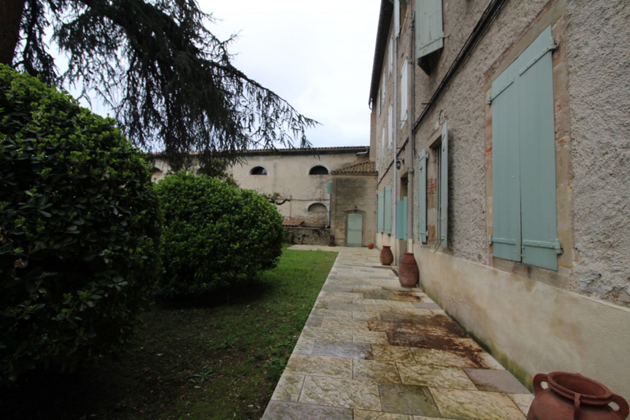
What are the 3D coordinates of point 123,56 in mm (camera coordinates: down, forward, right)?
(-2238, 4691, -2803)

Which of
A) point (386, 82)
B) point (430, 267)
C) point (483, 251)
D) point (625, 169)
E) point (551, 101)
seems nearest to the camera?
point (625, 169)

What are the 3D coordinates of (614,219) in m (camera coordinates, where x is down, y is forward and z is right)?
(0.05, 1.75, 1.64)

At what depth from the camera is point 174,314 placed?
4.33 meters

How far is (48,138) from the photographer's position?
1.92m

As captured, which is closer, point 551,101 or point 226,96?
point 551,101

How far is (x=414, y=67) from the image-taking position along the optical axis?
7.02 meters

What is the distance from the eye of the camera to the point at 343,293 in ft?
18.7

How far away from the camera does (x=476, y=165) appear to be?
11.9 feet

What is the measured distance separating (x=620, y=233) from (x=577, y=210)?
329mm

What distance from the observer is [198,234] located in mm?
4281

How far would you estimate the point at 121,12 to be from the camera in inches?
171

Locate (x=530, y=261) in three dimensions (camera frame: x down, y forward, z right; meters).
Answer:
(0.40, 2.50, 1.68)

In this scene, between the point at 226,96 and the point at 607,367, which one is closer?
the point at 607,367

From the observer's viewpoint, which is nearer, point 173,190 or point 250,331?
point 250,331

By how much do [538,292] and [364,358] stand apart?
156 centimetres

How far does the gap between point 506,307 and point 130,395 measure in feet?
10.3

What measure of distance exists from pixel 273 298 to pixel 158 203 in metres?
3.15

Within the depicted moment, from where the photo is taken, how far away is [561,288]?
85.1 inches

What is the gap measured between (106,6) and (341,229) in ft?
46.3

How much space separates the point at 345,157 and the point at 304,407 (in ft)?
65.5

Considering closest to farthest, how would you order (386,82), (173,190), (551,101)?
(551,101) < (173,190) < (386,82)

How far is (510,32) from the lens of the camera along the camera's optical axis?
291cm
